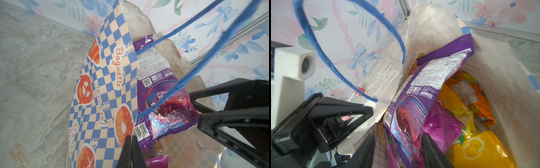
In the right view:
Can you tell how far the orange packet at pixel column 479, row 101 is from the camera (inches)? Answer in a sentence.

Along the camera's viewing axis, the orange packet at pixel column 479, row 101 is 7.8 inches out.

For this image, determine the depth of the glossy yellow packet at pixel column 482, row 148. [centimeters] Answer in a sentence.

From the lens, the glossy yellow packet at pixel column 482, row 148 is about 15.3 centimeters away.

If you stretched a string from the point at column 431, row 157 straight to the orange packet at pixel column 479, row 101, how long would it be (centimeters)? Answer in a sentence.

Measured point to point, the point at column 431, row 157 and the orange packet at pixel column 479, row 101 are 19.4 centimeters apart.

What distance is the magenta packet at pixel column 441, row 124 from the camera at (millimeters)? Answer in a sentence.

The camera sees the magenta packet at pixel column 441, row 124 at a depth of 141 millimeters.

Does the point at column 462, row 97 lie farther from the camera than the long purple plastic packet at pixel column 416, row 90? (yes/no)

Yes.

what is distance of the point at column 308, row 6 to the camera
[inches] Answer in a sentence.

The point at column 308, row 6 has a depth from the camera of 12.3 inches.

